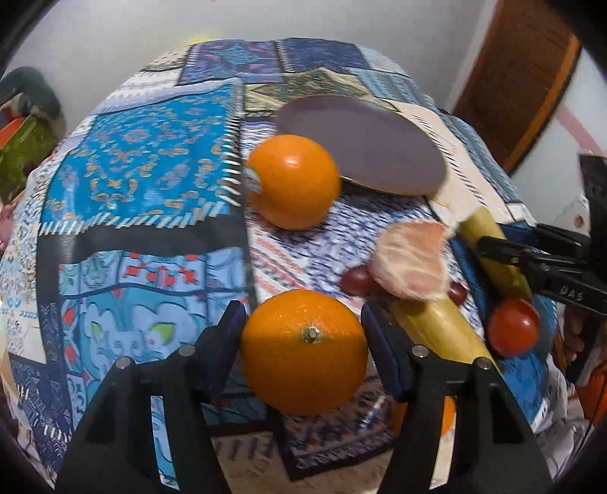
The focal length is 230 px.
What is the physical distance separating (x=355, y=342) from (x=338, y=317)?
0.013 m

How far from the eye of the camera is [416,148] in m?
0.240

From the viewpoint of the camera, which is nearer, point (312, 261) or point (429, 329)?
point (429, 329)

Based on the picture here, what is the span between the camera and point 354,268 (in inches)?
5.95

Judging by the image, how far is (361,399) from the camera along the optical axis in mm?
111

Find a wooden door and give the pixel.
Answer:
(523, 76)

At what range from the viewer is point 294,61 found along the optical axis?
392 mm

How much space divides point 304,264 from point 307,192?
1.91 inches

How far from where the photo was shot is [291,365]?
8.1 centimetres

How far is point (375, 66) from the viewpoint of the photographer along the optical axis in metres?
0.416

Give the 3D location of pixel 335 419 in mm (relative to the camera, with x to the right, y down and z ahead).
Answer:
(17, 97, 103)

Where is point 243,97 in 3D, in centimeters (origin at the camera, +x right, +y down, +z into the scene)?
(-9.0, -21.6, 28.6)

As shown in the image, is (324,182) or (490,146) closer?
(324,182)

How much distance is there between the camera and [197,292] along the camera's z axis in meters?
0.136

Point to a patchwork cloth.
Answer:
(143, 182)

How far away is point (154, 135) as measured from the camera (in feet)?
0.666

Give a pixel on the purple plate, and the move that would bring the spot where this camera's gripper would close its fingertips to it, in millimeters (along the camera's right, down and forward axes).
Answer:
[360, 144], offset (61, -144, 102)

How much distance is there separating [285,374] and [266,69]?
0.492 meters

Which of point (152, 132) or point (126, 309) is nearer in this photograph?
point (126, 309)

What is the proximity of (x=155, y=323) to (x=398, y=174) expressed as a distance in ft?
0.769
